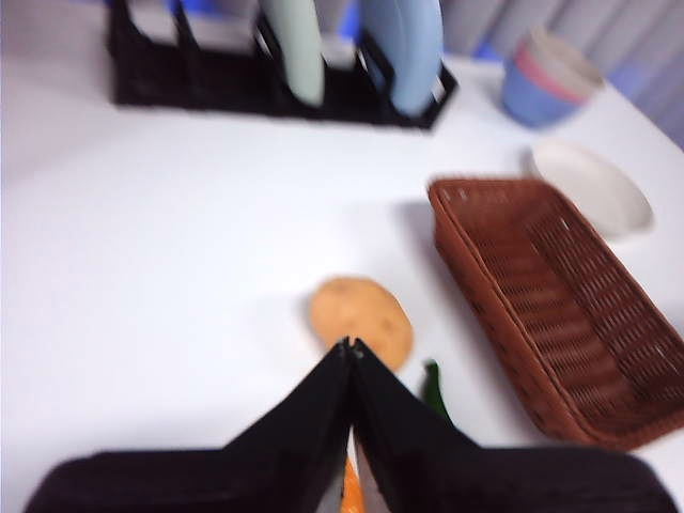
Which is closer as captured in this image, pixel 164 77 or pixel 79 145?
pixel 79 145

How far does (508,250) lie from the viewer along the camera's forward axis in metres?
0.529

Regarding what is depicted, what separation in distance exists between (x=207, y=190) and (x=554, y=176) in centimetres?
51.1

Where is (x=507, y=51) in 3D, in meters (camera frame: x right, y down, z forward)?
(0.311, -0.407, 0.966)

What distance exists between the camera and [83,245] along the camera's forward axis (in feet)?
1.241

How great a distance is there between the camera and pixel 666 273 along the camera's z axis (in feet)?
2.157

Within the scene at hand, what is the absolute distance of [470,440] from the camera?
81 millimetres

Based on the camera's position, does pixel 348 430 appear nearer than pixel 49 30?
Yes

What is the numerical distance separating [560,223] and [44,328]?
19.13 inches

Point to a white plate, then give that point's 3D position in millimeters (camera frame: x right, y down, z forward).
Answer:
(595, 187), at (375, -107, 744)

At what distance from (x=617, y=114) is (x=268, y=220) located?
2.865 feet

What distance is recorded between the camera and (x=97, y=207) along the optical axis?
1.327 ft

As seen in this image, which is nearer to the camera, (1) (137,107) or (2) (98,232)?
(2) (98,232)

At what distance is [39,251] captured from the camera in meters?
0.362

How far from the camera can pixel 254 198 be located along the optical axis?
476 mm

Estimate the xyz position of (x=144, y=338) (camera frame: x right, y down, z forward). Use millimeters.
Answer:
(-147, 58, 349)

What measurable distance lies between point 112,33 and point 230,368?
1.176 ft

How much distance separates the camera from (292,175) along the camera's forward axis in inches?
20.34
